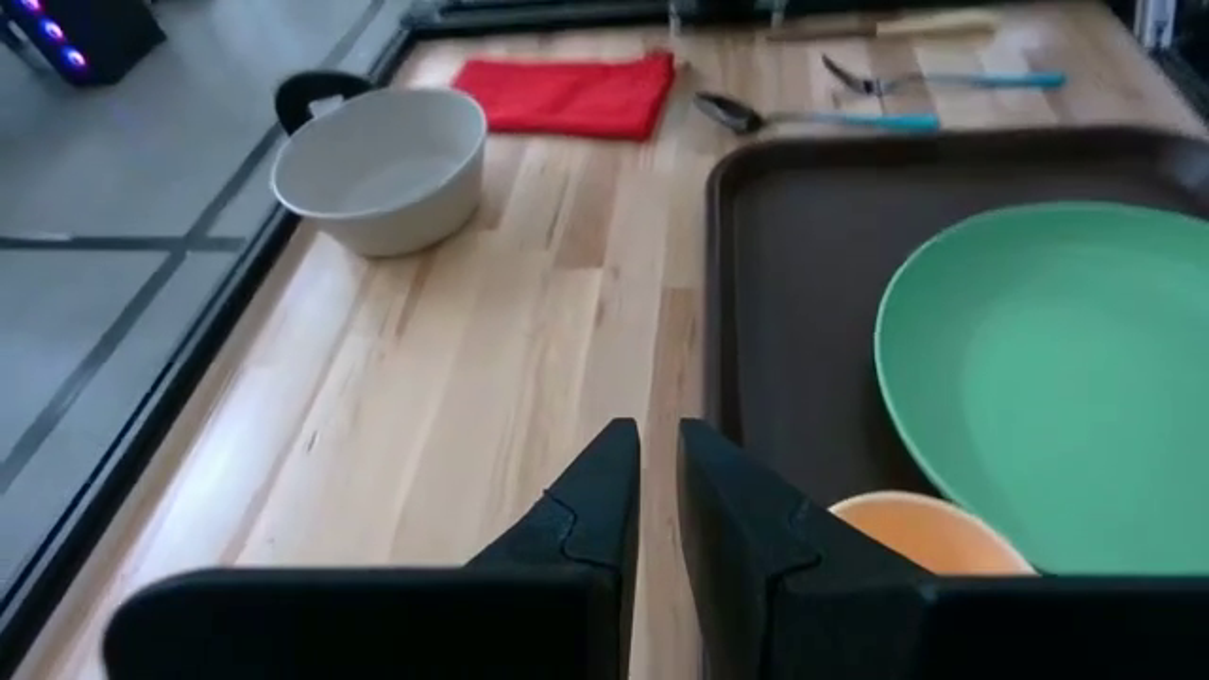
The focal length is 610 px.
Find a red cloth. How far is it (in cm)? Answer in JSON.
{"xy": [569, 97], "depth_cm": 60.0}
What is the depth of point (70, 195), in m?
2.399
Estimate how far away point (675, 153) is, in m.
0.536
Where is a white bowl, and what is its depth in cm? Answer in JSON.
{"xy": [380, 163], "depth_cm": 54.9}
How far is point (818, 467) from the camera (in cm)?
33.3
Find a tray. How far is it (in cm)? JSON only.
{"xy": [824, 208], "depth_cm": 46.7}
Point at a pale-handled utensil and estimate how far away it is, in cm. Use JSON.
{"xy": [745, 121], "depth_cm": 53.8}
